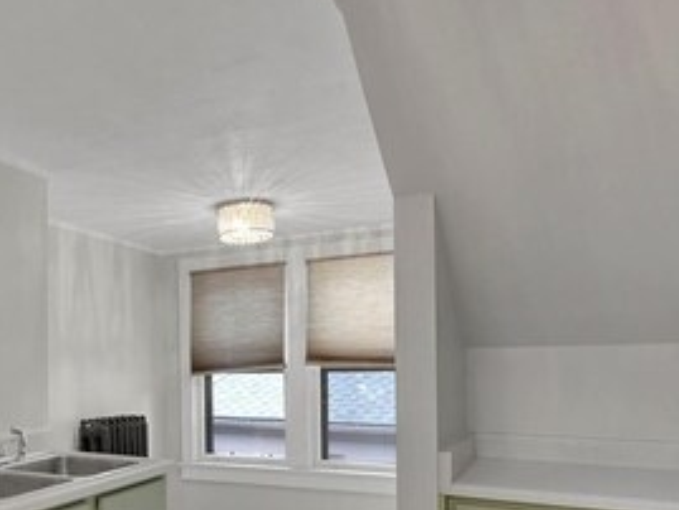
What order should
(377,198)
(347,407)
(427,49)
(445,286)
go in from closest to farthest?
(427,49), (445,286), (377,198), (347,407)

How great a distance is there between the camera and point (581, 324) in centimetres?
274

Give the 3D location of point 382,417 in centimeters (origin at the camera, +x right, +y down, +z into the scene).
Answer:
(27, 111, 460)

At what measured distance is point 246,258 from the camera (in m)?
4.77

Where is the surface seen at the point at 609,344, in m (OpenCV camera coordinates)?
(0.98, 0.37, 2.82)

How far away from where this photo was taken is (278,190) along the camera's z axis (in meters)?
3.50

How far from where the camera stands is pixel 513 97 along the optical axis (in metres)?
2.13

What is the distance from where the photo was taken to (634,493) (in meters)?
2.19

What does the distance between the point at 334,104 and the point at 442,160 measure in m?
0.47

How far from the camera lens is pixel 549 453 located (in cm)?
281

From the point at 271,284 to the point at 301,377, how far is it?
0.68 m

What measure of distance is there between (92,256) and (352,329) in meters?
1.76

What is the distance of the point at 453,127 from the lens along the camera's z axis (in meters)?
2.22

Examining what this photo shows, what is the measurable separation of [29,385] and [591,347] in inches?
92.5

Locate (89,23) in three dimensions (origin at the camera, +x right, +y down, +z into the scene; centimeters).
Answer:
(-69, -62, 186)

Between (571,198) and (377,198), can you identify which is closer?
(571,198)

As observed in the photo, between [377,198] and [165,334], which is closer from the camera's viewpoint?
[377,198]

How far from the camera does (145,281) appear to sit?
4.77 m

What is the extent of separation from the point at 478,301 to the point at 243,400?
8.42 ft

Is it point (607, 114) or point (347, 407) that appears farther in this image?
point (347, 407)

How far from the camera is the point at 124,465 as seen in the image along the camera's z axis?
2515 mm

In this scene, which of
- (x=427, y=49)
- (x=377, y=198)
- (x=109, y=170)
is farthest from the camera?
(x=377, y=198)

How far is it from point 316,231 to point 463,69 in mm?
2468
